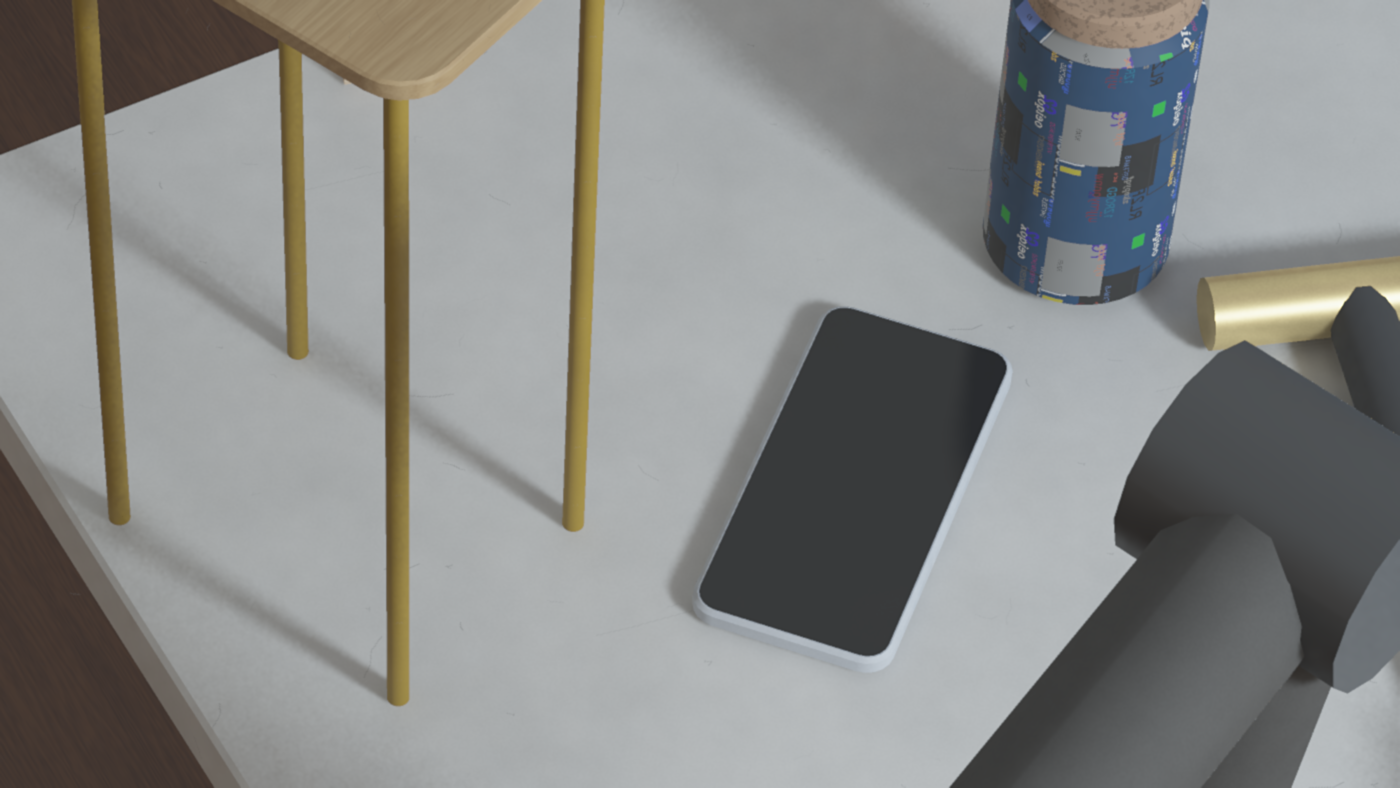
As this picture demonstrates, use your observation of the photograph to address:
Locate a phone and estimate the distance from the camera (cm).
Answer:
[853,489], 185.6 cm

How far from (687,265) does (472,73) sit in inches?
4.81

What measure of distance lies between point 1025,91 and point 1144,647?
506 millimetres

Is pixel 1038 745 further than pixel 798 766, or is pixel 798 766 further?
pixel 798 766

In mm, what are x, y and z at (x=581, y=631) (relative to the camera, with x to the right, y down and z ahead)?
(-40, 81, 1822)

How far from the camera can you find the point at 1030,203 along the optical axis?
1.89 metres

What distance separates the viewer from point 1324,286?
1.90 metres

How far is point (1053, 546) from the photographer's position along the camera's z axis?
185.4 centimetres

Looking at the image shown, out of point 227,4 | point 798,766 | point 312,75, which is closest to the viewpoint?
point 227,4

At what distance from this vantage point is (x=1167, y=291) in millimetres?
1932

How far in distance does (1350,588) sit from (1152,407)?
20.41 inches

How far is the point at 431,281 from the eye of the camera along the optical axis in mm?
1920

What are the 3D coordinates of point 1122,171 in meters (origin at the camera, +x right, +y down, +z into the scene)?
(0.148, -0.078, 1.864)

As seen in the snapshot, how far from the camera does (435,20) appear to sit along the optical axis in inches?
61.75

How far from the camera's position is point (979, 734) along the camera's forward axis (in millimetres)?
1801

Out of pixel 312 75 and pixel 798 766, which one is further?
pixel 312 75

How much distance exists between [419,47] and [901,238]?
41.5 centimetres

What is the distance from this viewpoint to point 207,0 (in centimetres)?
314.3
